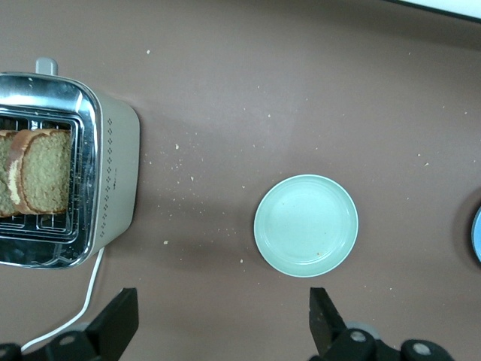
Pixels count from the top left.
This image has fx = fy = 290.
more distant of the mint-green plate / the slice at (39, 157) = the mint-green plate
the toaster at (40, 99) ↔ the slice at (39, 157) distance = 74 millimeters
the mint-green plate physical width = 199 millimeters
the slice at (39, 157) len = 100 millimeters
